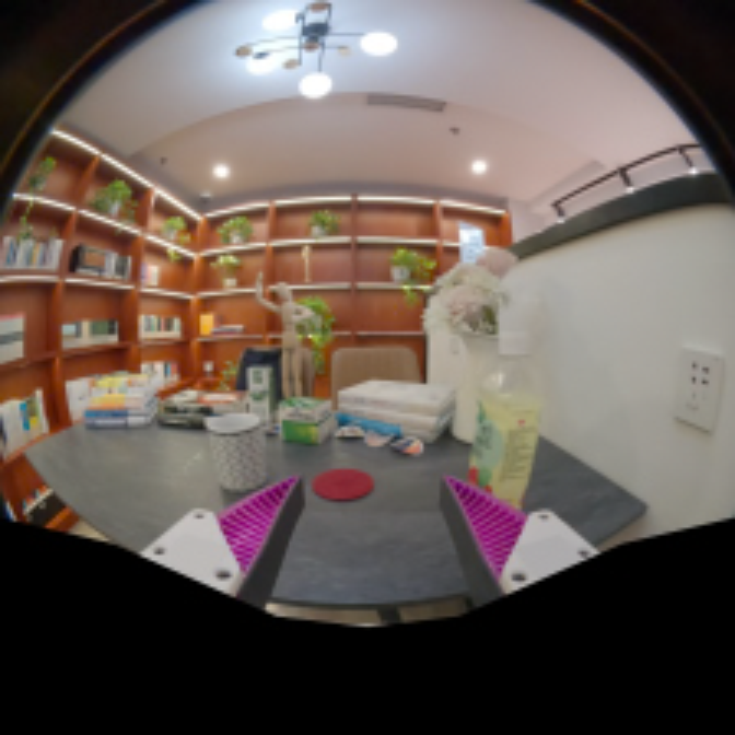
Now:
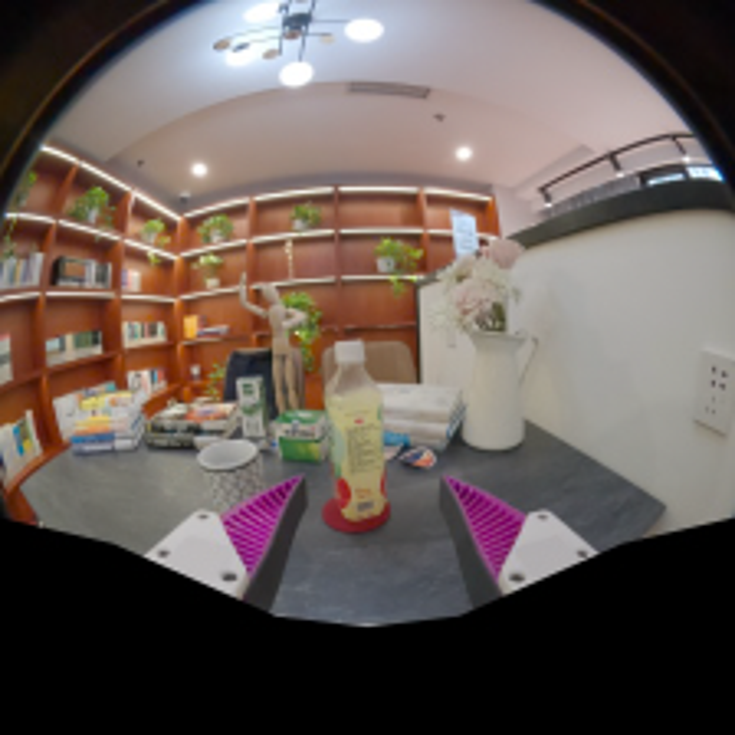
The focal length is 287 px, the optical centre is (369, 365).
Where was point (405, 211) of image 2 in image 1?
[421, 222]
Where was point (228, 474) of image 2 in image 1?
[231, 437]
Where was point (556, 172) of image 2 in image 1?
[568, 188]
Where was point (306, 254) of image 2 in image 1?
[323, 260]
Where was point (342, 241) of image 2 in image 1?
[359, 249]
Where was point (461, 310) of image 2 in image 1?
[450, 311]
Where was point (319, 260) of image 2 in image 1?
[336, 267]
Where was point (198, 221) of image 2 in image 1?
[218, 222]
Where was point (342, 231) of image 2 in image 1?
[359, 239]
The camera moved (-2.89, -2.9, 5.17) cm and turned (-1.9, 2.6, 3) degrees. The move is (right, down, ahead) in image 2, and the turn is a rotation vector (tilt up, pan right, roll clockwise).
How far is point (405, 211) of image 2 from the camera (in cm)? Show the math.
In image 1: (421, 222)
Lens distortion: too large to triangulate
Depth by eye ~ 245.9 cm
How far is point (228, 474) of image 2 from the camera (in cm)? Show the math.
In image 1: (231, 437)
Lens distortion: too large to triangulate
Depth by eye ~ 27.6 cm
